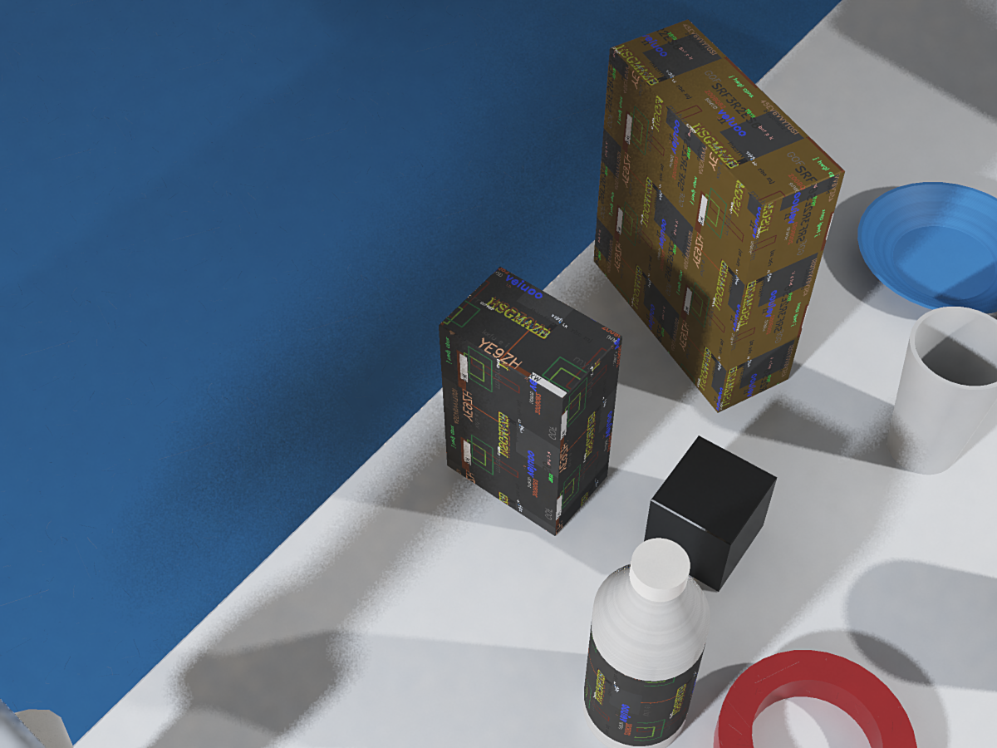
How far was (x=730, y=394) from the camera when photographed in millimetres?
944

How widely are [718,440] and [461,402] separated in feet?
0.660

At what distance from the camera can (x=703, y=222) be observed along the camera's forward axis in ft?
2.831

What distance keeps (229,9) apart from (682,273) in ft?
5.368

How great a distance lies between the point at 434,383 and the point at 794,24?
984mm

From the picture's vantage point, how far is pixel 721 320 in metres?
0.894

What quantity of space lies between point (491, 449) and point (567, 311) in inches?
4.48

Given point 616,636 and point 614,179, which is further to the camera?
point 614,179

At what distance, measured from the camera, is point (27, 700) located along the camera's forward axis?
5.050 feet

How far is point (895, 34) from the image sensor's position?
1219 mm

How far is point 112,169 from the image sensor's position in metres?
2.084

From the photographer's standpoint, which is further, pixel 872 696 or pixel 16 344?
pixel 16 344

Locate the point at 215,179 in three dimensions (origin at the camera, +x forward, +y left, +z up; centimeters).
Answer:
(206.8, 44.0, 30.1)

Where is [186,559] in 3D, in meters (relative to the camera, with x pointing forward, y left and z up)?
(1.653, 0.387, -0.231)

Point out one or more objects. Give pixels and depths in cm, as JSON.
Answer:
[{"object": "box", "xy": [528, 397], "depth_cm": 79.5}]

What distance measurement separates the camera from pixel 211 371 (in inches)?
72.28

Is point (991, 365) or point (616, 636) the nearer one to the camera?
point (616, 636)

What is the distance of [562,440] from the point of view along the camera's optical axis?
2.652ft
